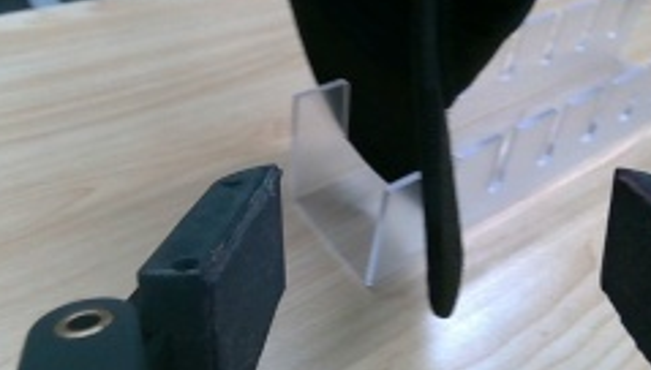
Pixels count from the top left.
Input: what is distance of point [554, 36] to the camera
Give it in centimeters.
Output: roughly 36.6 centimeters
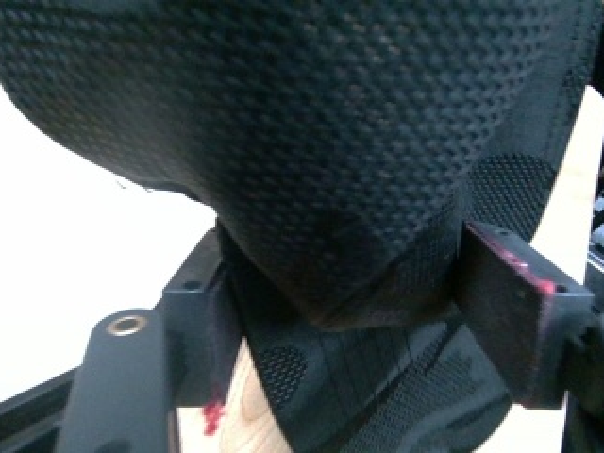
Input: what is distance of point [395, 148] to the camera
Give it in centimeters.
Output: roughly 6.0 centimeters
